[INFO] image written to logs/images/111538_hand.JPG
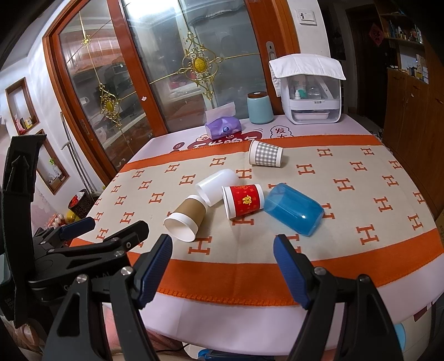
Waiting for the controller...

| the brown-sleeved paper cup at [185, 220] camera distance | 31.0 centimeters |
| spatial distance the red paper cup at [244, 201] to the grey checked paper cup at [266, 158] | 16.6 centimeters |
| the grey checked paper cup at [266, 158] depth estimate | 42.6 centimeters |
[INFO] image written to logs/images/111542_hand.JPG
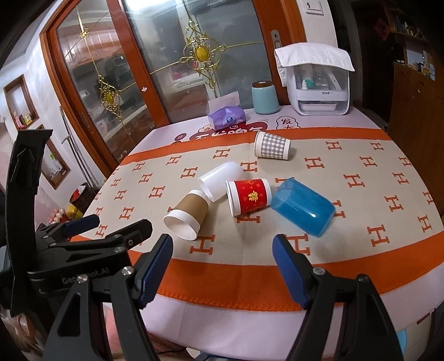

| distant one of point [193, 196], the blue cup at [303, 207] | Point [193, 196] |
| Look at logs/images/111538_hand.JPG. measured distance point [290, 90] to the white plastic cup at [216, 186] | 48.6 centimeters |
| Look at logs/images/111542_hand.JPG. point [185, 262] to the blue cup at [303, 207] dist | 22.8 centimeters |
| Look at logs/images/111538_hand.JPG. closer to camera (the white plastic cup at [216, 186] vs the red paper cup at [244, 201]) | The red paper cup |
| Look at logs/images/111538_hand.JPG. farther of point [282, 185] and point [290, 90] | Point [290, 90] |
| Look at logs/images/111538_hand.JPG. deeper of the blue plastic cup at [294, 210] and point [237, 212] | Point [237, 212] |
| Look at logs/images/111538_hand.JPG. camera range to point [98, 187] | 132.1 centimeters |
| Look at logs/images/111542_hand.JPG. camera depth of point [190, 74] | 68.3 centimeters |
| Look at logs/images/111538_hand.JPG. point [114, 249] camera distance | 10.0 centimeters |
